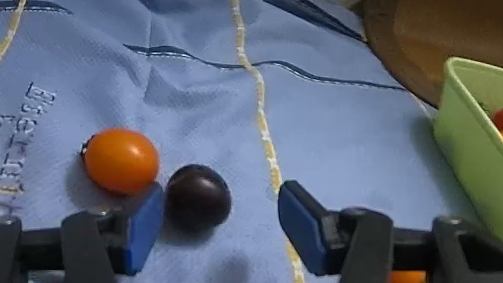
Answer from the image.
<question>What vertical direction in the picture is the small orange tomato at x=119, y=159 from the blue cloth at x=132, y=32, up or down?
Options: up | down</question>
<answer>down</answer>
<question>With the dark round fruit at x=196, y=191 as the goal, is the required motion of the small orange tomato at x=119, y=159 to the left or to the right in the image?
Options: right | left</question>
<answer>right</answer>
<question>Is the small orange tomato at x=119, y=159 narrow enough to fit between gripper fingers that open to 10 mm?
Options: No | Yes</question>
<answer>No</answer>
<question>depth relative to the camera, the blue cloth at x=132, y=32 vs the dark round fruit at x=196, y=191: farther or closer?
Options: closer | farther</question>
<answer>farther</answer>
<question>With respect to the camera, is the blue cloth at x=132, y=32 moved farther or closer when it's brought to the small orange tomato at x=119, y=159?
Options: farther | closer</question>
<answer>closer</answer>
